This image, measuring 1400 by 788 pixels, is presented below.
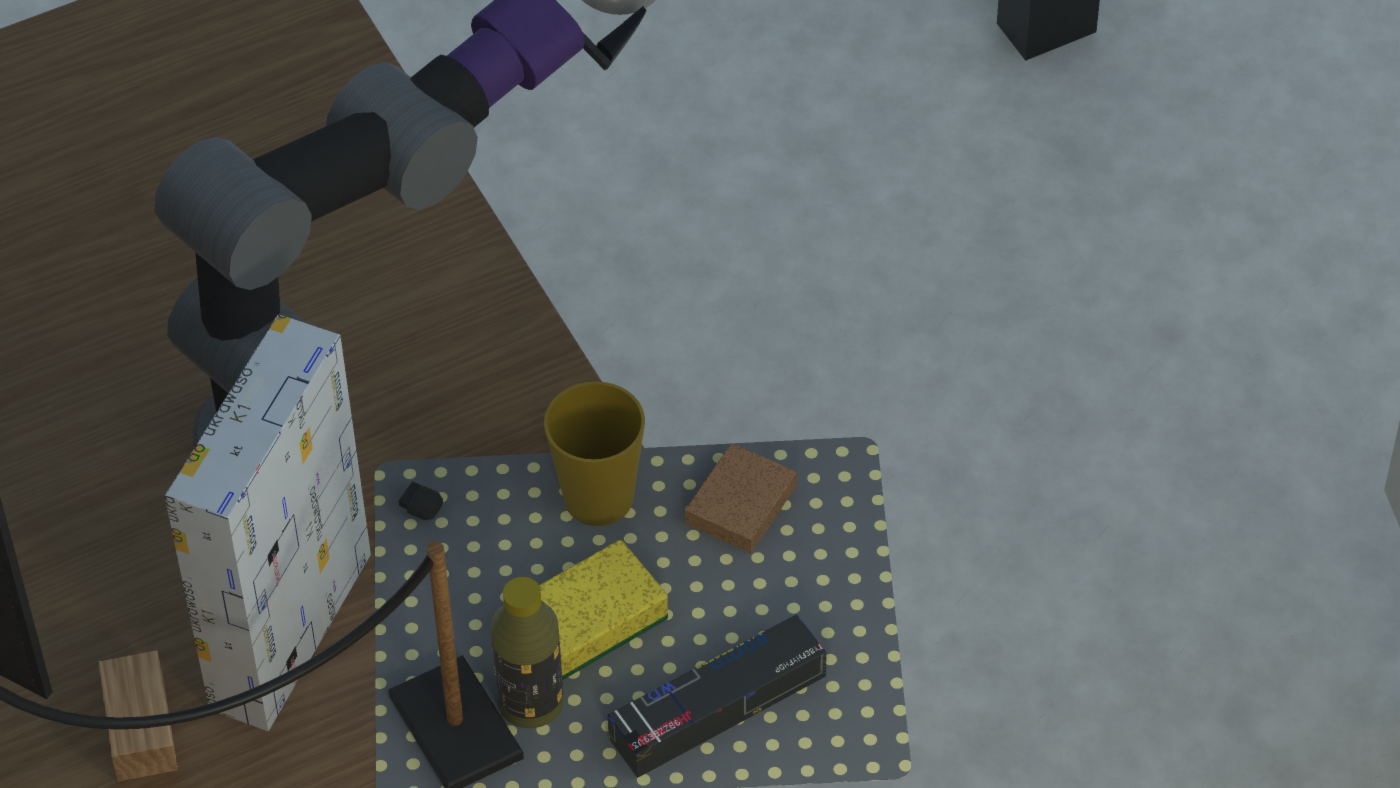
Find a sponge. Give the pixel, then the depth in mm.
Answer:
(603, 605), 3162 mm

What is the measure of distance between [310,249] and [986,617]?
112.3 centimetres

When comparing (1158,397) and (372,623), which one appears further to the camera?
(1158,397)

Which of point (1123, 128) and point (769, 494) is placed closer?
point (769, 494)

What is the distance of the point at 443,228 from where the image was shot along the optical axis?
3.458m

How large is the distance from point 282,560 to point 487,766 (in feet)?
0.788

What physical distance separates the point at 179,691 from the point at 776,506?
1.726 ft

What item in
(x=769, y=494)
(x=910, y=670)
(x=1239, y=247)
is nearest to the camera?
(x=769, y=494)

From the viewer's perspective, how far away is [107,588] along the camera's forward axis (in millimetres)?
3222

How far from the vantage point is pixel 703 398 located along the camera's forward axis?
4452 millimetres

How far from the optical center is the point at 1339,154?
4669mm

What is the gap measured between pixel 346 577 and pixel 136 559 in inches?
7.38

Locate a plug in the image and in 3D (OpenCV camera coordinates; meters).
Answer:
(421, 501), at (-0.237, 0.092, 3.250)

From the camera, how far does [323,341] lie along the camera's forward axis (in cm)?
299.4

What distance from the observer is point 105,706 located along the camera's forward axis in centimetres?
310.3

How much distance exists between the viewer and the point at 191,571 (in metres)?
2.979

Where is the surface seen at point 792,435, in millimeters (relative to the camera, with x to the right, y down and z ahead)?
(107, 48, 4418)

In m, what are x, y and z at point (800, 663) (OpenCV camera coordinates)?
(0.082, 0.221, 3.122)

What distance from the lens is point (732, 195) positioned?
4640 mm
